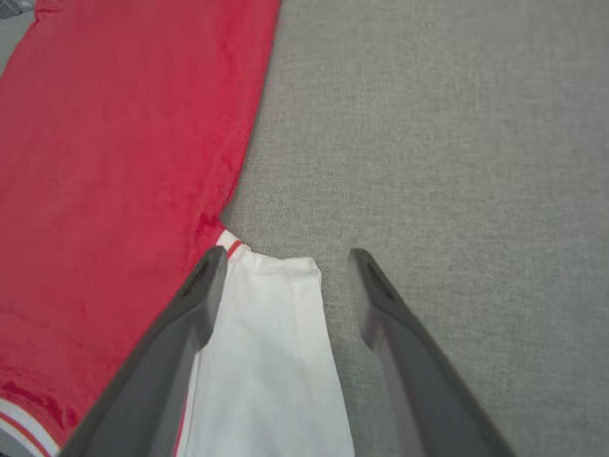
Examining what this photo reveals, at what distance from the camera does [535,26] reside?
0.655ft

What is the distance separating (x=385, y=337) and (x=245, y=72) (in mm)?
212

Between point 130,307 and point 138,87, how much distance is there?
0.176m

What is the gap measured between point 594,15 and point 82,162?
14.74 inches

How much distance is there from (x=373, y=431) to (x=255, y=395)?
0.212 ft

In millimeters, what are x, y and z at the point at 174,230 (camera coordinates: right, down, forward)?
(-89, 1, 207)

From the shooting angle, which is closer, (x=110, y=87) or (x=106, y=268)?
(x=106, y=268)

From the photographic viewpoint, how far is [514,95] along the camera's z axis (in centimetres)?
18.8

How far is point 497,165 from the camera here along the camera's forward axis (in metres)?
0.179

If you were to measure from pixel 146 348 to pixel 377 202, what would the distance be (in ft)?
0.485

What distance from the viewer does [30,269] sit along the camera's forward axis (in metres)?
0.225

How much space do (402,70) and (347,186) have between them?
8.7cm

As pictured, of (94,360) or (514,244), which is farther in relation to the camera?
(94,360)

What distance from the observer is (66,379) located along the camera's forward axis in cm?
19.9

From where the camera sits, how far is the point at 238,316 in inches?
7.05

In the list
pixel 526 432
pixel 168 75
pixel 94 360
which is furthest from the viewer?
pixel 168 75

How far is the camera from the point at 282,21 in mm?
241

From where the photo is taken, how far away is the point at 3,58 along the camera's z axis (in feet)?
1.060

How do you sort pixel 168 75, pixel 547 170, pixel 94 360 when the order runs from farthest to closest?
1. pixel 168 75
2. pixel 94 360
3. pixel 547 170

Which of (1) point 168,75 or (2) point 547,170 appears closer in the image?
(2) point 547,170

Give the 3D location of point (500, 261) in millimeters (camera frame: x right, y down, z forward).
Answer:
(100, 17, 167)

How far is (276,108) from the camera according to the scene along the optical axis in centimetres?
21.6

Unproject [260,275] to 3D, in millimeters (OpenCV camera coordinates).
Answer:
(-26, 28, 182)
